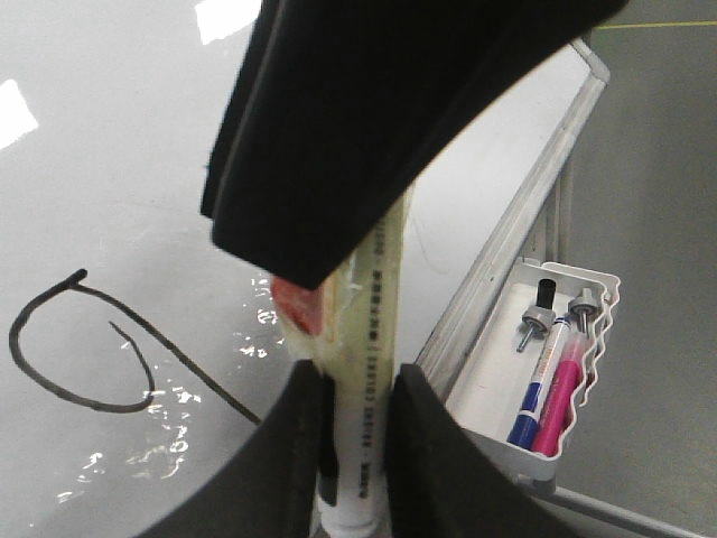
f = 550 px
Hey, which is nearer the camera, the white tray at (610, 291) or the spot at pixel (77, 481)? Answer: The spot at pixel (77, 481), it seems.
The pink marker at (560, 393) and the spot at pixel (482, 83): which is further from the camera? Answer: That would be the pink marker at (560, 393).
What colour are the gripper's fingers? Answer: Black
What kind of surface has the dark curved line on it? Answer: A glossy whiteboard-like surface
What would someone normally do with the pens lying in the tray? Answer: Write or draw
What's the distance between the blue marker at (538, 381) and the white tray at (610, 291)? Answer: Straight line: 6.2 inches.
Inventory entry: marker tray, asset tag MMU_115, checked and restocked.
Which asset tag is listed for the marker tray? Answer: MMU_115
